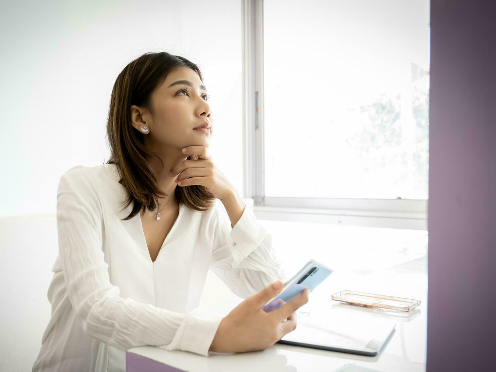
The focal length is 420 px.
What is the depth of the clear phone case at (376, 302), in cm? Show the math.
Opposite edges: (331, 295), (417, 307)
Actual size ≈ 23.9 cm
Size in the image = √((417 − 331)² + (307 − 295)²) = 87 px
Depth = focal length × actual size / size in the image = 420 × 23.9 / 87 = 115.4 cm
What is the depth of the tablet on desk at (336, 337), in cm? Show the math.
Opposite edges: (278, 343), (395, 330)
Actual size ≈ 24.6 cm
Size in the image = √((395 − 278)² + (343 − 330)²) = 118 px
Depth = focal length × actual size / size in the image = 420 × 24.6 / 118 = 87.6 cm
